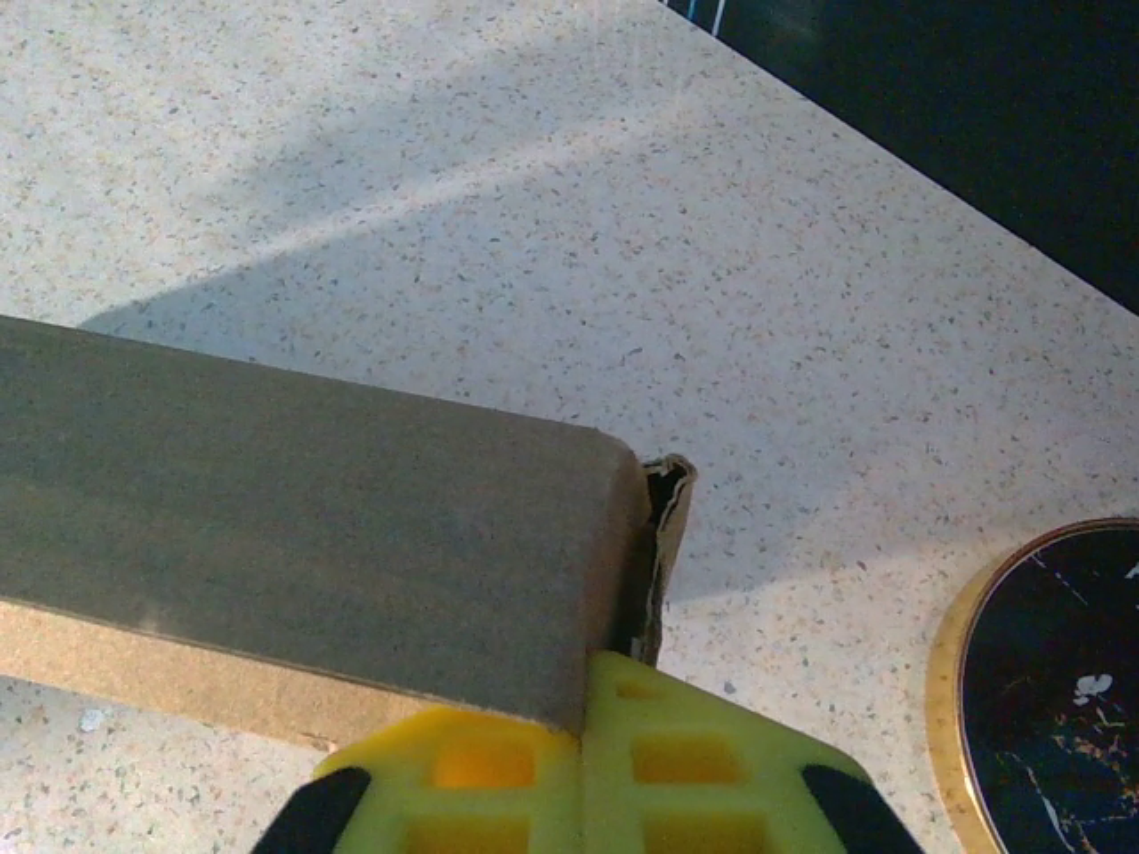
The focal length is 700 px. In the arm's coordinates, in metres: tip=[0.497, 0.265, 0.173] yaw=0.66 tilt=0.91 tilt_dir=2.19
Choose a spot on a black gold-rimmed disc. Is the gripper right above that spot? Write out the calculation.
Black gold-rimmed disc: pixel (1034, 662)
Going straight down, the gripper lands at: (582, 692)
Error right in the picture: about 0.158 m
Error up in the picture: about 0.021 m
Picture right, in the arm's axes = (cos(yaw), sin(yaw)) = (cos(0.66), sin(0.66)) = (0.790, 0.613)
Picture up, in the arm's axes = (-sin(yaw), cos(yaw)) = (-0.613, 0.790)
Move = error right * picture right + error up * picture up = 0.158 * (0.790, 0.613) + 0.021 * (-0.613, 0.790) = (0.112, 0.113) m
Target = tip + move = (0.497, 0.265) + (0.112, 0.113) = (0.609, 0.378) m
Distance to move = sqrt(0.112^2 + 0.113^2) = 0.159 m
Lined up (within 0.02 m)? 0.159 >= 0.02, so no
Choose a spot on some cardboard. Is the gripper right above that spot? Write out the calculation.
Cardboard: pixel (246, 547)
Going straight down, the gripper lands at: (582, 692)
Error right in the picture: about -0.042 m
Error up in the picture: about 0.016 m
Picture right, in the arm's axes = (cos(yaw), sin(yaw)) = (cos(0.66), sin(0.66)) = (0.790, 0.613)
Picture up, in the arm's axes = (-sin(yaw), cos(yaw)) = (-0.613, 0.790)
Move = error right * picture right + error up * picture up = -0.042 * (0.790, 0.613) + 0.016 * (-0.613, 0.790) = (-0.043, -0.013) m
Target = tip + move = (0.497, 0.265) + (-0.043, -0.013) = (0.454, 0.252) m
Distance to move = sqrt((-0.043)^2 + (-0.013)^2) = 0.045 m
Lined up (within 0.02 m)? 0.045 >= 0.02, so no
